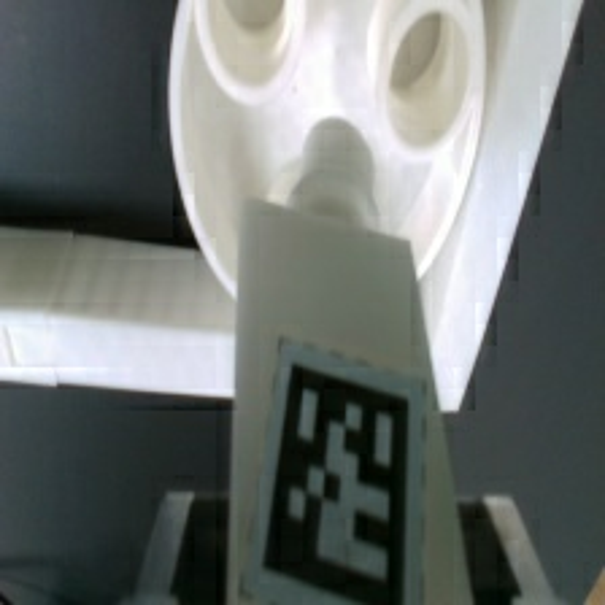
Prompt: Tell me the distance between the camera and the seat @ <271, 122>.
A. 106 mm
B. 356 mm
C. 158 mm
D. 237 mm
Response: C. 158 mm

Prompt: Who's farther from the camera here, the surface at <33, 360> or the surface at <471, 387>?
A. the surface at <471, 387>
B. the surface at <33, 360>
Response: A. the surface at <471, 387>

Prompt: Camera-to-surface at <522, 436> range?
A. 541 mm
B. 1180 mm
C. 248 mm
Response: C. 248 mm

